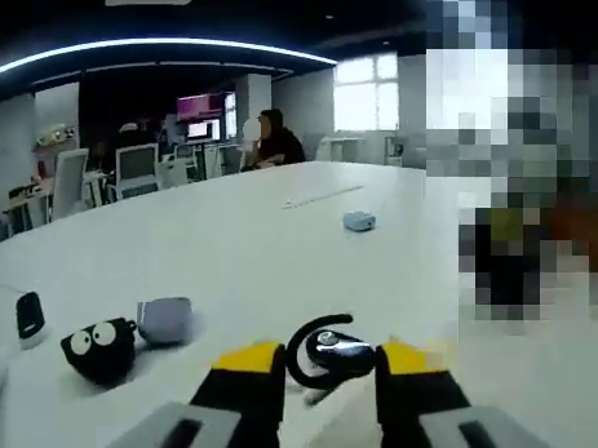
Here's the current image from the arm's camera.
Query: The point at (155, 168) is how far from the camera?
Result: Close to 2.291m.
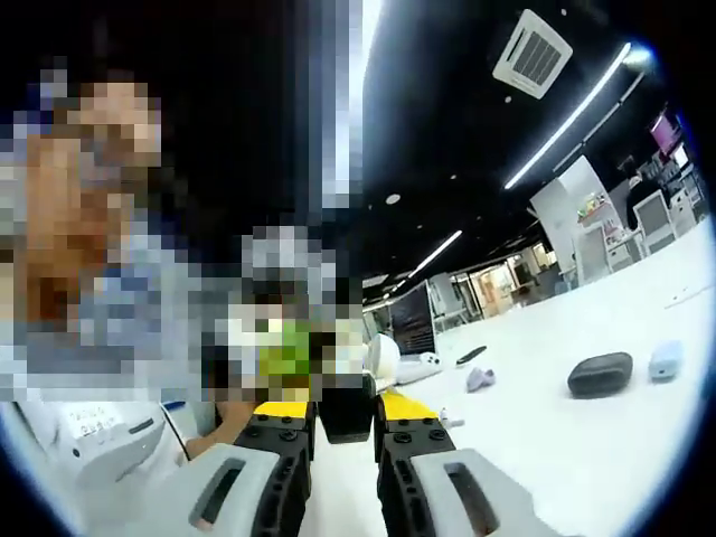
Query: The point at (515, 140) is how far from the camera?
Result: Close to 2.171m.
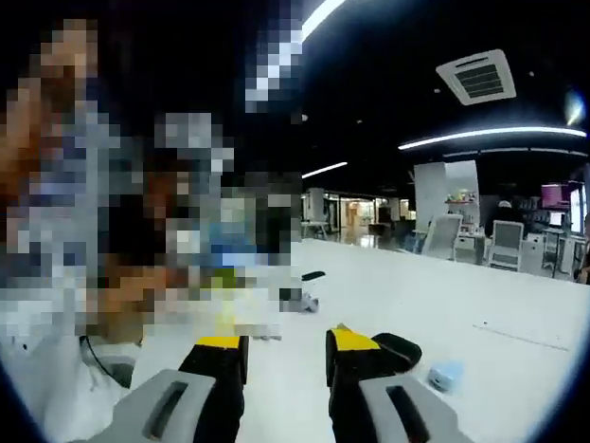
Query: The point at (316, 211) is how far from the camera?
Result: Close to 5.329m.
